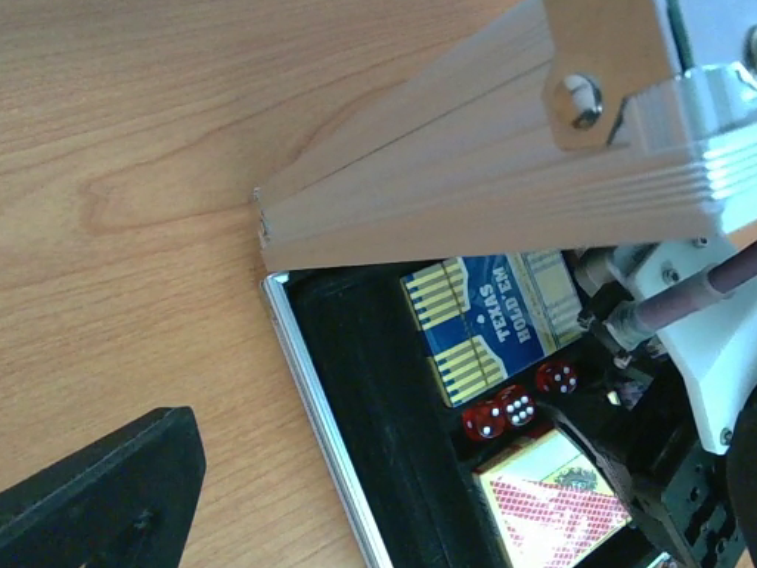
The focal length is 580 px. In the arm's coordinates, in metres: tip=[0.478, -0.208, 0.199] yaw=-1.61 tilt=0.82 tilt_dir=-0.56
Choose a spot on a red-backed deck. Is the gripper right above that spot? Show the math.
Red-backed deck: at (573, 517)
Spot straight below the gripper: (266, 406)
Gap right in the picture: about 0.144 m
Gap up in the picture: about -0.053 m
Picture right, in the arm's axes = (cos(yaw), sin(yaw)) = (cos(-1.61), sin(-1.61)) = (-0.039, -0.999)
Picture up, in the arm's axes = (-sin(yaw), cos(yaw)) = (0.999, -0.039)
Move = gap right * picture right + gap up * picture up = 0.144 * (-0.039, -0.999) + (-0.053) * (0.999, -0.039) = (-0.059, -0.142) m
New position = tip + move = (0.478, -0.208) + (-0.059, -0.142) = (0.419, -0.350) m
Length of the move = sqrt((-0.059)^2 + (-0.142)^2) = 0.154 m
Lined up (within 0.02 m)? 0.154 >= 0.02, so no
